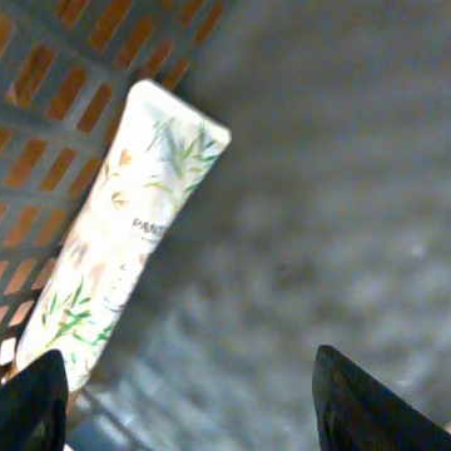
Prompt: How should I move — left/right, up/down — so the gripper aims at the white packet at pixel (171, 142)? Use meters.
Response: 0.011 m left, then 0.017 m up.

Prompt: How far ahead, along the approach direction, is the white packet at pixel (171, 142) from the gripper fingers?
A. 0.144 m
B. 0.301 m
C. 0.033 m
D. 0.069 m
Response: A

